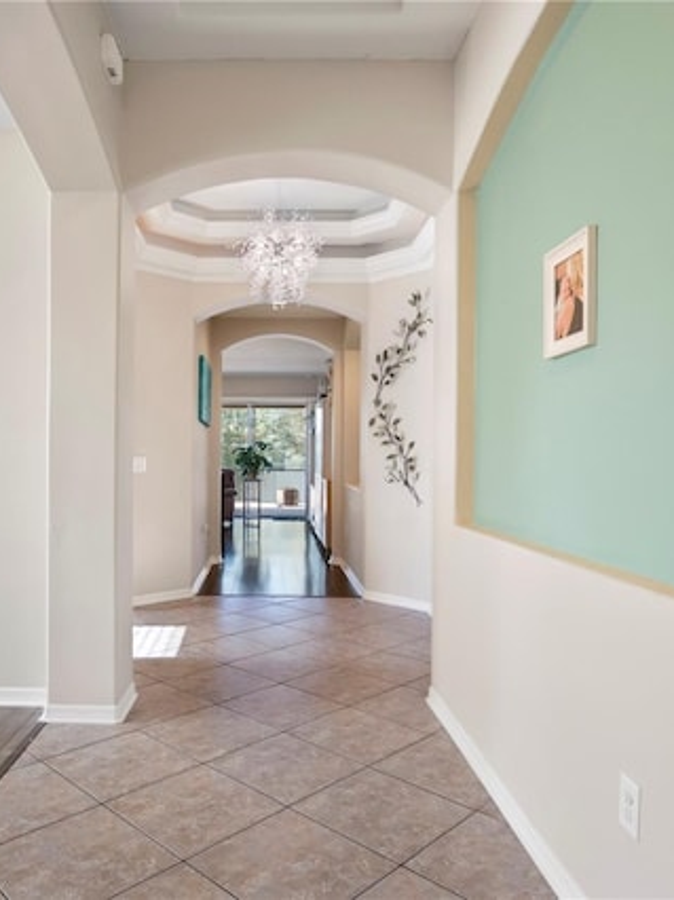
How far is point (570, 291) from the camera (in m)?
1.84
